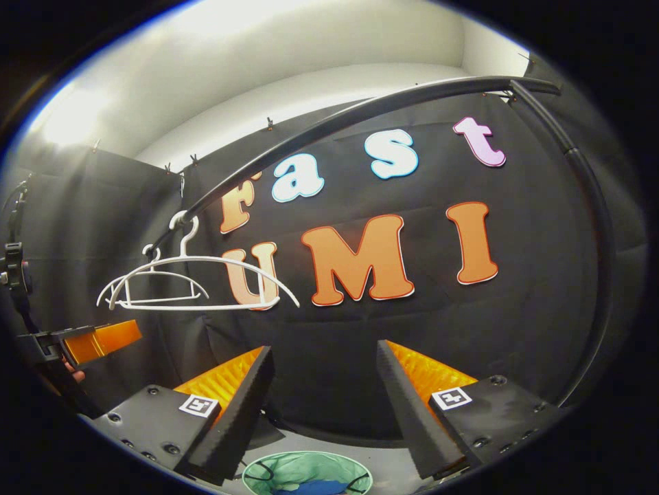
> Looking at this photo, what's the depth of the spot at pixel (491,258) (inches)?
24.6in
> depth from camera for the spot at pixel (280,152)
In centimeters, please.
21.6cm
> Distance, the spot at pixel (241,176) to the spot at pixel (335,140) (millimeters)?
856mm
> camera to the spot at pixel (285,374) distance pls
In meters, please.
0.815m
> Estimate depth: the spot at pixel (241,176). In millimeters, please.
257mm
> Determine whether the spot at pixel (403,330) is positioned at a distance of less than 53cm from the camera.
nope
